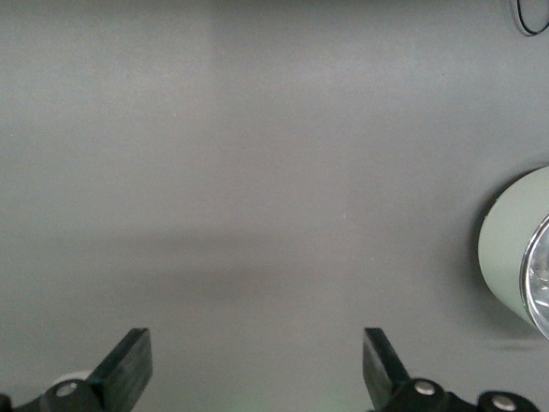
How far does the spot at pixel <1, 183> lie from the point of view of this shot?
That's 60.8 cm.

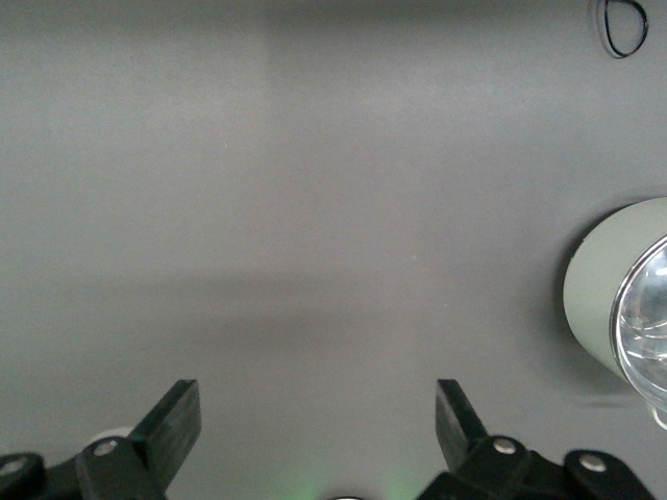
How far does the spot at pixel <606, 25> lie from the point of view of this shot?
That's 50.6 cm.

